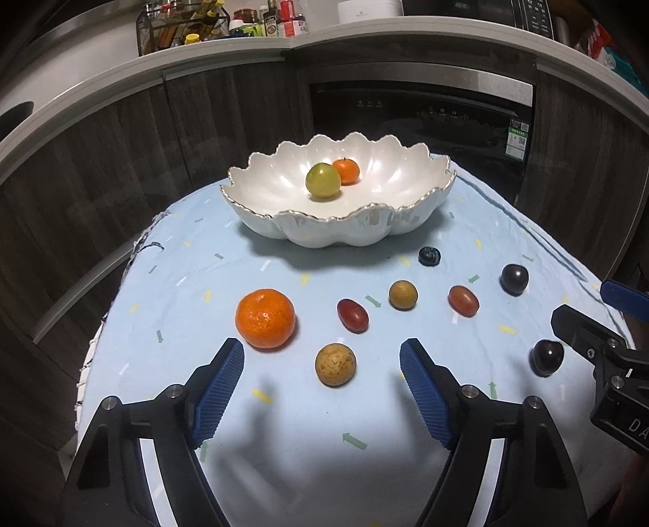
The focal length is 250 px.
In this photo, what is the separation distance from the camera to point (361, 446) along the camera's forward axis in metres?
0.118

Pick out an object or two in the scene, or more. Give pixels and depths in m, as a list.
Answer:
- pale blue confetti-print tablecloth (284, 426): 0.133 m
- white scalloped ceramic bowl (344, 227): 0.197 m

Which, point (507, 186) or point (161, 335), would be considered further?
point (507, 186)

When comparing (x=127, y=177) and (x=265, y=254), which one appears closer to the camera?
(x=265, y=254)

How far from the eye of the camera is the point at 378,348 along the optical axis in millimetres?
168

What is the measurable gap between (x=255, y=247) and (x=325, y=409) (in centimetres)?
19.2

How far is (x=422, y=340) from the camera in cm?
16.7

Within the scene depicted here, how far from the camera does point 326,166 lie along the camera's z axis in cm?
30.7

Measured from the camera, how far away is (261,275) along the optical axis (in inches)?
9.43

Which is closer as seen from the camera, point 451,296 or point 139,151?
point 451,296

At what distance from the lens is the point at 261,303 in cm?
16.8

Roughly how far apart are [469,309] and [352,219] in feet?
0.385

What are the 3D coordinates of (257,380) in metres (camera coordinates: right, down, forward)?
(-0.043, 0.072, 0.159)

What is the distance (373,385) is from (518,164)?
52.8 centimetres

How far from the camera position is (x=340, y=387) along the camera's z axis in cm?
15.0

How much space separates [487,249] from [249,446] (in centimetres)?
28.5

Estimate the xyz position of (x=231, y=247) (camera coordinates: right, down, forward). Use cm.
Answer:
(-10.3, -3.4, 28.0)

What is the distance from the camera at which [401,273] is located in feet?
0.726
